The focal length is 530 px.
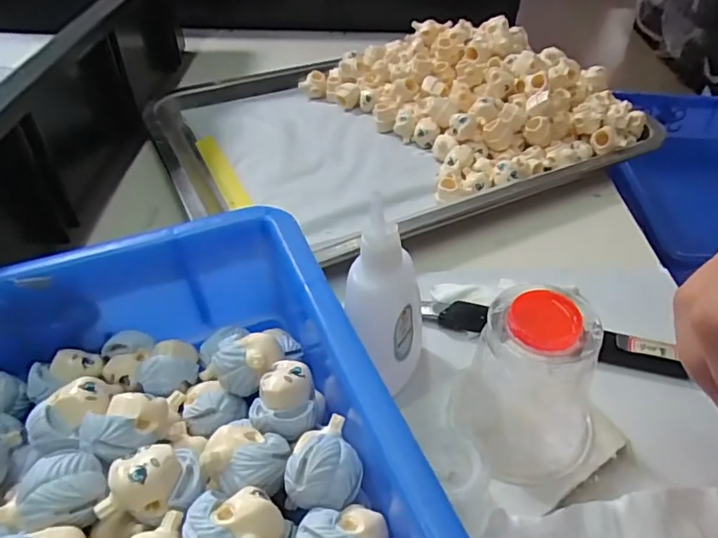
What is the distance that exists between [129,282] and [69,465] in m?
0.088

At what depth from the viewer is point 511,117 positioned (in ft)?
1.221

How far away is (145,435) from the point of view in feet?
0.624

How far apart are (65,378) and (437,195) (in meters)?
0.224

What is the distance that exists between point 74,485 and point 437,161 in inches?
11.85

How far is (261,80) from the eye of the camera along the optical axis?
48.1 cm

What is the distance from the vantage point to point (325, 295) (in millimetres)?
205

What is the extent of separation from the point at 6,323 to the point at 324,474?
150mm

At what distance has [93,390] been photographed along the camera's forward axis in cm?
20.3

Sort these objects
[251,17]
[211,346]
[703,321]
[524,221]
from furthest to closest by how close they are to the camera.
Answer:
[251,17]
[524,221]
[211,346]
[703,321]

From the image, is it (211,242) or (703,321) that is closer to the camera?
(703,321)

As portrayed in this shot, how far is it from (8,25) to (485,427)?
61.0 centimetres

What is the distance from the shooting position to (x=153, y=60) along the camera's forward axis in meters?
0.498

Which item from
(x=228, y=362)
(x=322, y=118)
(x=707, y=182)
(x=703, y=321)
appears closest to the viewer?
(x=703, y=321)

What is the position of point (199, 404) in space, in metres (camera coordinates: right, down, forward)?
(-0.060, 0.053, 0.215)

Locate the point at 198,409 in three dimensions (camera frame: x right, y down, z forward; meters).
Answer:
(-0.061, 0.054, 0.214)

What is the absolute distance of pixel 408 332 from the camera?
0.236m

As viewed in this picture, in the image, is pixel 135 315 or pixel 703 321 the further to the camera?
pixel 135 315

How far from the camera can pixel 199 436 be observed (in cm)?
21.2

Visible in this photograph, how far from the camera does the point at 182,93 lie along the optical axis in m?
0.456

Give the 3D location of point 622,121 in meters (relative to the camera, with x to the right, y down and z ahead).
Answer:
(0.194, -0.109, 0.372)

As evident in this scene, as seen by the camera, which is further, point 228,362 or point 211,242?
point 211,242

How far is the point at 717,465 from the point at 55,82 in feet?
1.428
